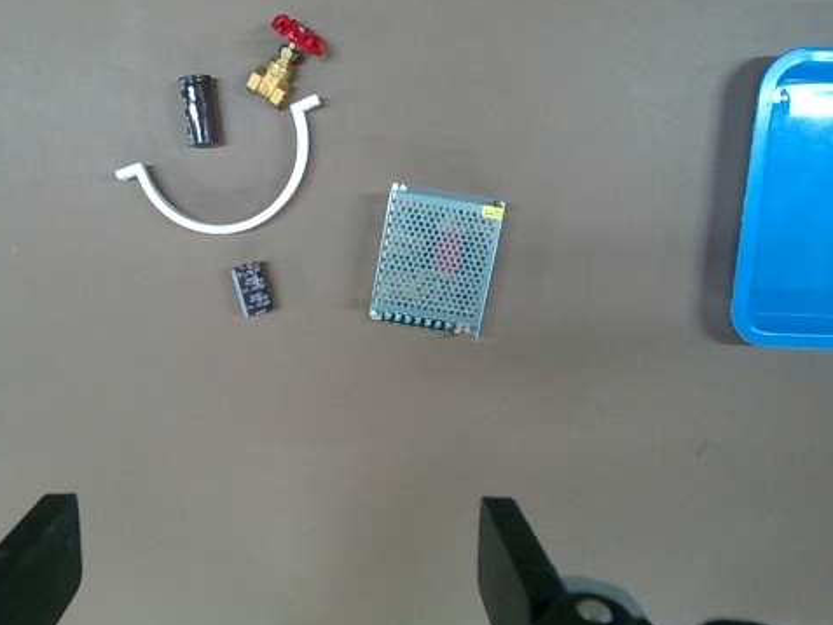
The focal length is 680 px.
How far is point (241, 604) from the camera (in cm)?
71.4
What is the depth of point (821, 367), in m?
0.646
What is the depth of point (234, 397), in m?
0.676
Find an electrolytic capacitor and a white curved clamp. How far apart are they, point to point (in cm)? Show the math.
Electrolytic capacitor: pixel (198, 88), depth ≈ 60.6 cm
White curved clamp: pixel (131, 173), depth ≈ 61.9 cm
Gap across the image ≈ 9.8 cm
Depth gap = 61.9 - 60.6 = 1.3 cm
Straight-line distance = sqrt(gap across the image^2 + depth gap^2) = sqrt(9.8^2 + 1.3^2) = 9.9 cm
